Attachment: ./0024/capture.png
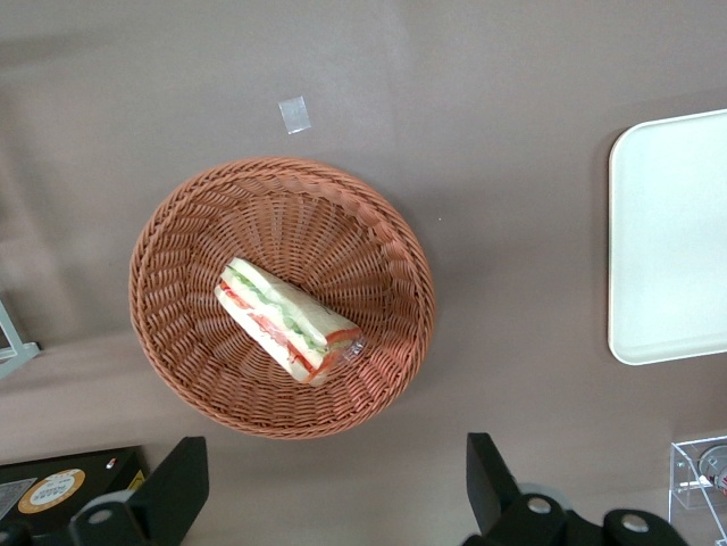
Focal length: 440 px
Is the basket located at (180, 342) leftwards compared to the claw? yes
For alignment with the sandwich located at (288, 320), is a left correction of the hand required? yes
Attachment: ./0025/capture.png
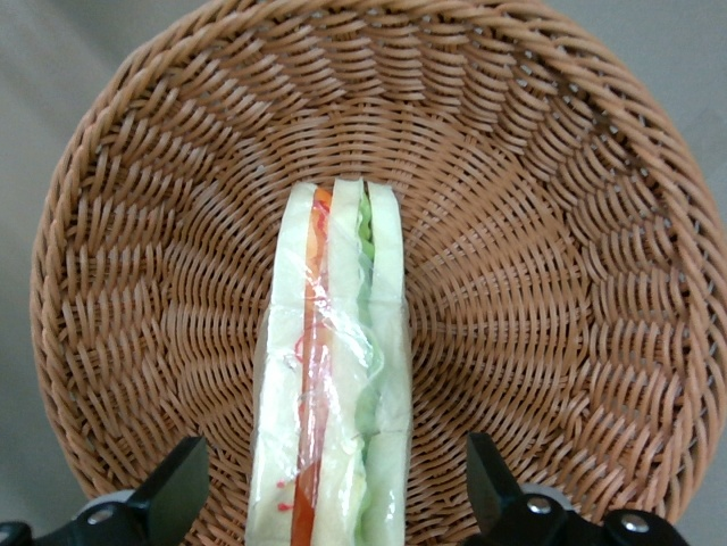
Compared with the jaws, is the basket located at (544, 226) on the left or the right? right
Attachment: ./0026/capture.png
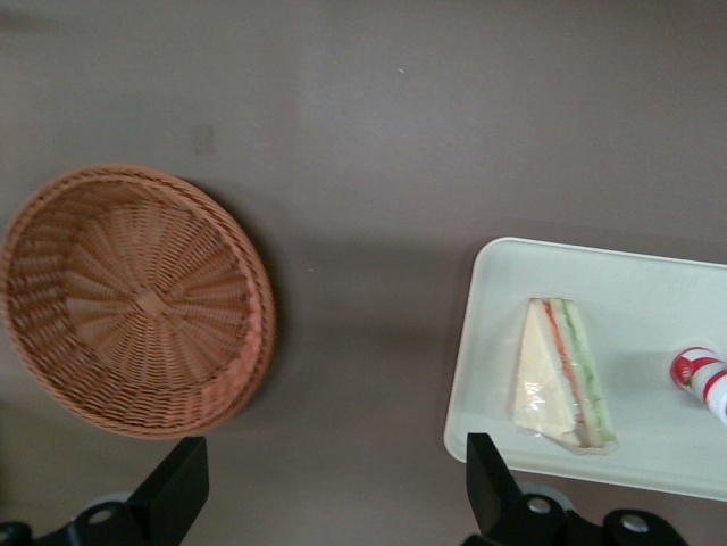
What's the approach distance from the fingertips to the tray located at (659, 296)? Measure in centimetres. 28.8 cm
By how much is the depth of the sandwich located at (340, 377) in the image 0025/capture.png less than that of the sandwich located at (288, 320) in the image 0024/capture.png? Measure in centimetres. 24.2 cm
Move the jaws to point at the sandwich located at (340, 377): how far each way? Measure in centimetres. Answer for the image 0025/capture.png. right by 0.3 cm / up by 2.3 cm
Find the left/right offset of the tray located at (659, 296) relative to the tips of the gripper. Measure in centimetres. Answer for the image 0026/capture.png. right by 31.6 cm
